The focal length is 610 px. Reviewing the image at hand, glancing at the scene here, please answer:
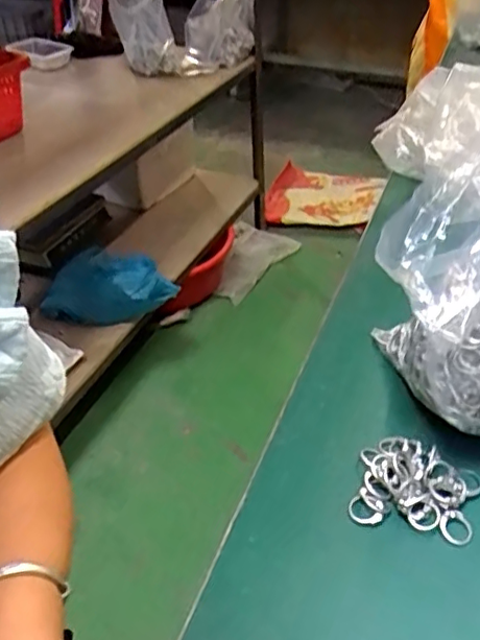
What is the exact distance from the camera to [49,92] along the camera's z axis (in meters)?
1.64

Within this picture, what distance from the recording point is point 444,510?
0.40 meters

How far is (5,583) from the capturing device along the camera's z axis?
0.994 ft

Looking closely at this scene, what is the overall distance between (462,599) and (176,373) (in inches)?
48.86

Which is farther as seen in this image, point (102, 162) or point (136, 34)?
point (136, 34)

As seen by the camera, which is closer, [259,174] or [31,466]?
[31,466]

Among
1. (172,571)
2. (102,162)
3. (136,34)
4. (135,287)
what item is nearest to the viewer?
(172,571)

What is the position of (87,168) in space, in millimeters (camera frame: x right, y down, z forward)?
(-376, -373, 1495)

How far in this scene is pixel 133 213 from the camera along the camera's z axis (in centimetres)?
178.7

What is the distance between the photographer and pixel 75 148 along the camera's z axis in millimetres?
1536

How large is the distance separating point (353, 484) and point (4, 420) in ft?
0.74

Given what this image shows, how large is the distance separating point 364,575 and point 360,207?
69.78 inches

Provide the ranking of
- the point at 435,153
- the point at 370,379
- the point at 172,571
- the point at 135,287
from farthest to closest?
the point at 135,287 > the point at 172,571 > the point at 435,153 > the point at 370,379

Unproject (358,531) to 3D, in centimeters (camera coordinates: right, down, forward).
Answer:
(7.6, 13.5, 39.3)

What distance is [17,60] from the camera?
49.85 inches

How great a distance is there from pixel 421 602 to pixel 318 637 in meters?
0.06

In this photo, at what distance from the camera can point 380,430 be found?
0.45 m

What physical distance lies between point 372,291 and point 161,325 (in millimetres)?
1141

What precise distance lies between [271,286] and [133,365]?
49.6 cm

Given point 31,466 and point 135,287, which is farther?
point 135,287

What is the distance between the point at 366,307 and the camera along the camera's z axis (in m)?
0.59

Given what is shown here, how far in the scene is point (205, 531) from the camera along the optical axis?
1.21m

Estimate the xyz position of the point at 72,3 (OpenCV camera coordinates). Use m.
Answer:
(-0.522, -0.986, 1.877)
